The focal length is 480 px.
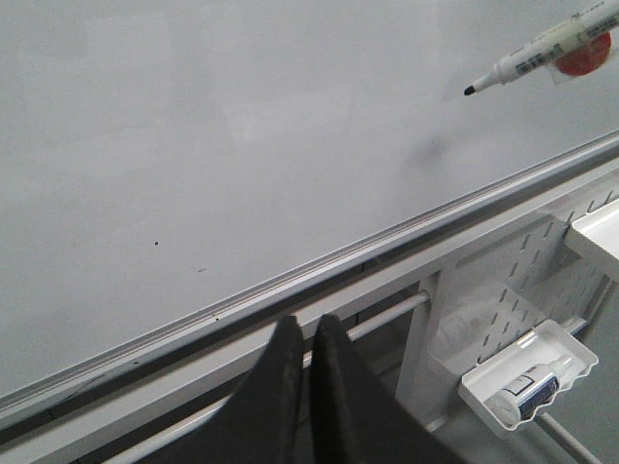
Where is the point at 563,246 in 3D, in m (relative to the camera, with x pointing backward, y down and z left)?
(-0.605, 0.017, -0.317)

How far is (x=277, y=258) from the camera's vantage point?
298 millimetres

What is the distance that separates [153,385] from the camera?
30.8 centimetres

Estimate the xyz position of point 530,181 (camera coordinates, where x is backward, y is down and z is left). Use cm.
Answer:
(-42.2, -4.4, -19.3)

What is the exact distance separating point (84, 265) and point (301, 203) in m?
0.12

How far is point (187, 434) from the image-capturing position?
1.190 feet

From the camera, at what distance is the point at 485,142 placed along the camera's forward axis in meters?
0.36

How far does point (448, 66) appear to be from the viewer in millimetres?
288

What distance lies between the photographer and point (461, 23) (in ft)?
0.90

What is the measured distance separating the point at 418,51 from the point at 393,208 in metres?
0.11

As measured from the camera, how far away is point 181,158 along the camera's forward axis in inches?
8.69

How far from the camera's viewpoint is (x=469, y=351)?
0.62 m

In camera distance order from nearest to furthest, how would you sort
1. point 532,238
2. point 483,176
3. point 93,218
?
point 93,218
point 483,176
point 532,238

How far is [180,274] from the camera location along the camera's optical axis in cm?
26.1

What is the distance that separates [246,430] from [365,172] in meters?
0.24

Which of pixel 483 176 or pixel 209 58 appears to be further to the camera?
pixel 483 176

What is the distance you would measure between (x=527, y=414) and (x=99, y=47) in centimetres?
63.8

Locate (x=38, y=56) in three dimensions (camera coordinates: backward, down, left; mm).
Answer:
(-167, -62, 95)

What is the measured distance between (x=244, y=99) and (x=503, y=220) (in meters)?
0.31

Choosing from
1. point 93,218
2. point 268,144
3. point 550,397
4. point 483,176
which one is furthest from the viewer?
point 550,397

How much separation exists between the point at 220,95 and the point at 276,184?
0.06 metres

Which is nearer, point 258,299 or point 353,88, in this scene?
point 353,88

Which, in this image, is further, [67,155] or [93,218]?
[93,218]
